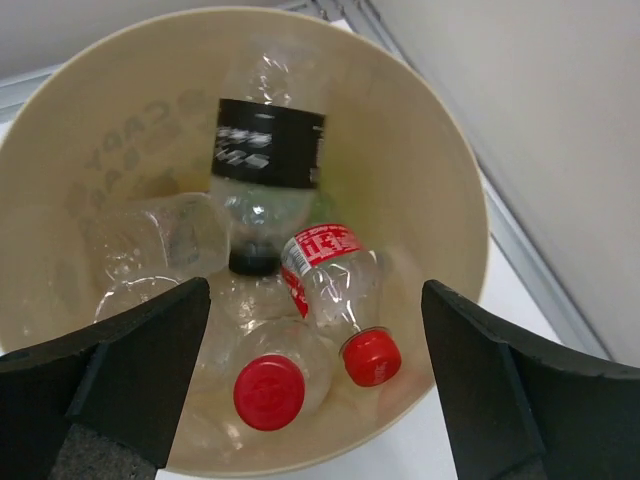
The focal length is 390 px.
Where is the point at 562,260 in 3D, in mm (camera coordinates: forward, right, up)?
(458, 275, -27)

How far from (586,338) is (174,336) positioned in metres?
0.488

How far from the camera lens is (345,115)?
26.9 cm

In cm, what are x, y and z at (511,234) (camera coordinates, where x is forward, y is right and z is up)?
(48.0, 22.4, 0.3)

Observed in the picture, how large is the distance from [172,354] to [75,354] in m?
0.042

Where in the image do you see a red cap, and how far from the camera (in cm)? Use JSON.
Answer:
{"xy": [371, 358], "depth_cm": 19.8}

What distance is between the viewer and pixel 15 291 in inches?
6.72

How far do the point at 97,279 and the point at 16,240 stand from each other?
62mm

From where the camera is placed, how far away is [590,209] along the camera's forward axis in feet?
1.310

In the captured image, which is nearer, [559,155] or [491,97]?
[559,155]

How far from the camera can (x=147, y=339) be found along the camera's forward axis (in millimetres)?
101

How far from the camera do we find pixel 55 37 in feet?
1.508

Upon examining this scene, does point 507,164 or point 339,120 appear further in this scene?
point 507,164

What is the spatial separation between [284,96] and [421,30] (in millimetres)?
342

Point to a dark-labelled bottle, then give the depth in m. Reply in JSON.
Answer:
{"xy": [268, 150], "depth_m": 0.232}

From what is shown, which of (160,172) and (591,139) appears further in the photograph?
(591,139)

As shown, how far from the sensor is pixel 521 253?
474mm

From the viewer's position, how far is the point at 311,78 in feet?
0.822

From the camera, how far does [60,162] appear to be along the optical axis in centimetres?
20.5
